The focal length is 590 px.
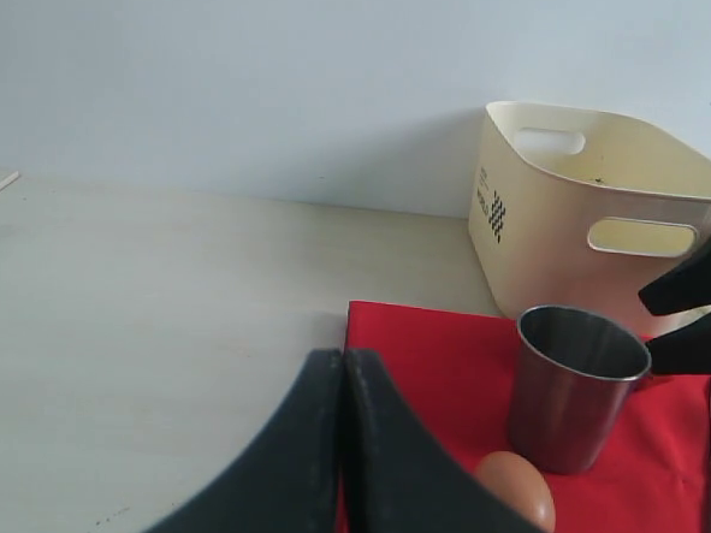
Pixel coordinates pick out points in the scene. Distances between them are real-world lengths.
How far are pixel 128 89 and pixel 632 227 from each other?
0.536m

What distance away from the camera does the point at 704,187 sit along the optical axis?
519mm

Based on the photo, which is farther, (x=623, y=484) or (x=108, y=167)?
(x=108, y=167)

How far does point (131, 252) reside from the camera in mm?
562

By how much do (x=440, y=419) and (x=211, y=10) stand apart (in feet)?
1.509

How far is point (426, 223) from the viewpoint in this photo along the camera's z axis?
691 mm

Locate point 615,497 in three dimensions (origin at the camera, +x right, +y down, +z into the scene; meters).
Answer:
(0.152, 0.134, 0.361)

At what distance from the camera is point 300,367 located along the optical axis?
425 millimetres

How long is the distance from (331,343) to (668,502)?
9.23 inches

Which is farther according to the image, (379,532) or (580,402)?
(580,402)

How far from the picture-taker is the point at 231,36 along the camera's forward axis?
60.7cm

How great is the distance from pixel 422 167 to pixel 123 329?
0.374m

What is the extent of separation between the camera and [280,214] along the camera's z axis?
0.669 meters

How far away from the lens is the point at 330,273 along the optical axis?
565 millimetres

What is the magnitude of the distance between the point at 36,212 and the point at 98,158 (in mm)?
104

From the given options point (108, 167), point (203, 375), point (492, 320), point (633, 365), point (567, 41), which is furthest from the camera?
point (108, 167)

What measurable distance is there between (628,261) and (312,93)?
1.183 feet

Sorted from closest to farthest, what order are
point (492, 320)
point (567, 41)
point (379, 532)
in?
point (379, 532) < point (492, 320) < point (567, 41)

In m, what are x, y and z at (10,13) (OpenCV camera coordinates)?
(-0.359, -0.263, 0.602)

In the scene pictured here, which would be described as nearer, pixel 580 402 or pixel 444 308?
pixel 580 402

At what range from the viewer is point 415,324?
0.485 metres

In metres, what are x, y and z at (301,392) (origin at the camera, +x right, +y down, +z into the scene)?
(-0.009, 0.020, 0.096)

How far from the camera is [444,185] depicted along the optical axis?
27.12 inches
